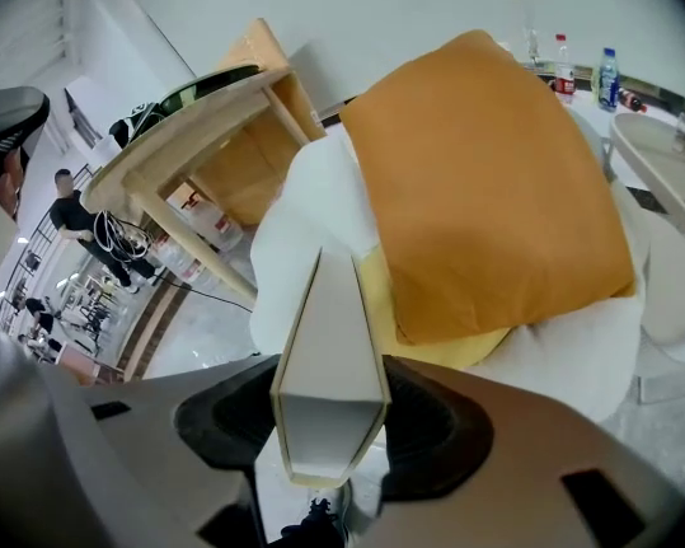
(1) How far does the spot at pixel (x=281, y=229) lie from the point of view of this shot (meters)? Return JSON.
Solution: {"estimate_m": 0.455}
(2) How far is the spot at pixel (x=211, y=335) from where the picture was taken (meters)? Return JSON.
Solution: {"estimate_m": 1.167}
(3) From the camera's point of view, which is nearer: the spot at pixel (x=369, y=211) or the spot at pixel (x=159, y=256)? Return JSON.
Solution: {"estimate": "spot at pixel (x=369, y=211)"}
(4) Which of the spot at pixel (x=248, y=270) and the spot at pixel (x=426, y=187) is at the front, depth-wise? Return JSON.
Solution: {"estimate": "spot at pixel (x=426, y=187)"}
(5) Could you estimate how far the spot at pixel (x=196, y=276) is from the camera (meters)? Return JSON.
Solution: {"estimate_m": 1.196}
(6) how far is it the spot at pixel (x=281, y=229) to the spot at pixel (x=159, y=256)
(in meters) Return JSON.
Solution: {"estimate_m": 1.267}
